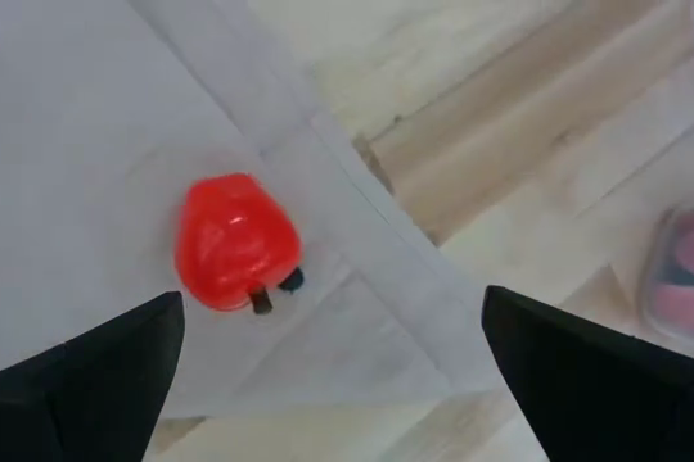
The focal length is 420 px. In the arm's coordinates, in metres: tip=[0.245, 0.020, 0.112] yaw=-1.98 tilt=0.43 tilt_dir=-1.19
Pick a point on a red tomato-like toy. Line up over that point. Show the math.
Red tomato-like toy: at (235, 261)
Going straight down, the gripper lands at: (267, 273)
Gap right in the picture ≈ -0.014 m
Gap up in the picture ≈ 0.006 m
Picture right, in the arm's axes = (cos(yaw), sin(yaw)) = (cos(-1.98), sin(-1.98)) = (-0.398, -0.917)
Picture up, in the arm's axes = (-sin(yaw), cos(yaw)) = (0.917, -0.398)
Move = gap right · picture right + gap up · picture up = -0.014 · (-0.398, -0.917) + 0.006 · (0.917, -0.398) = (0.011, 0.010) m
Target = tip + move = (0.245, 0.020) + (0.011, 0.010) = (0.256, 0.030) m
Distance to move = √(0.011² + 0.010²) = 0.015 m
Lined up already (within 0.02 m)? 0.015 < 0.02, so yes
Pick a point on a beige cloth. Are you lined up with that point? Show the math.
Beige cloth: at (34, 193)
Going straight down, the gripper lands at: (267, 273)
Gap right in the picture ≈ -0.098 m
Gap up in the picture ≈ 0.035 m
Picture right, in the arm's axes = (cos(yaw), sin(yaw)) = (cos(-1.98), sin(-1.98)) = (-0.398, -0.917)
Picture up, in the arm's axes = (-sin(yaw), cos(yaw)) = (0.917, -0.398)
Move = gap right · picture right + gap up · picture up = -0.098 · (-0.398, -0.917) + 0.035 · (0.917, -0.398) = (0.071, 0.076) m
Target = tip + move = (0.245, 0.020) + (0.071, 0.076) = (0.316, 0.096) m
Distance to move = √(0.071² + 0.076²) = 0.104 m
Lined up (within 0.02 m)? 0.104 ≥ 0.02, so no
